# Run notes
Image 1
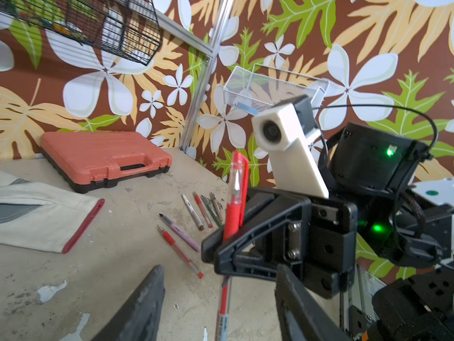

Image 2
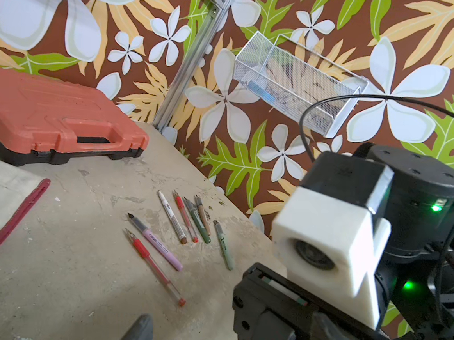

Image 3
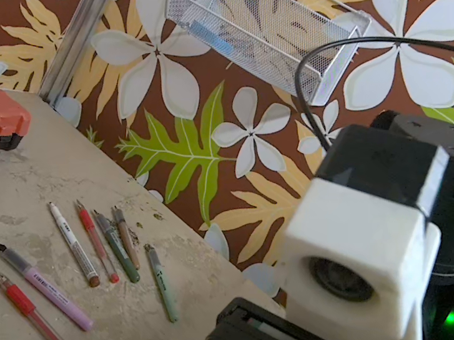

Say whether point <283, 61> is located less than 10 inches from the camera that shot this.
no
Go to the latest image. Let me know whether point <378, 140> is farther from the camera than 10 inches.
no
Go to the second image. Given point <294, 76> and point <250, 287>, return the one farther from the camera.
point <294, 76>
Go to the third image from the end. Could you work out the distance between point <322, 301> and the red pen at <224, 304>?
about 15.7 inches
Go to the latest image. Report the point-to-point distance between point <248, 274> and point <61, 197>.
about 14.3 inches
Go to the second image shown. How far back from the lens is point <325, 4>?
about 25.6 inches
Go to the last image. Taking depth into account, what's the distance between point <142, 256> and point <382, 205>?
about 19.1 inches
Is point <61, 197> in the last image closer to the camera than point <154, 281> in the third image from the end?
no
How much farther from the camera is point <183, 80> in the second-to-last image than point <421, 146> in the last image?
28.1 inches
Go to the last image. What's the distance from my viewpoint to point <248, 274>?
about 30.2 inches
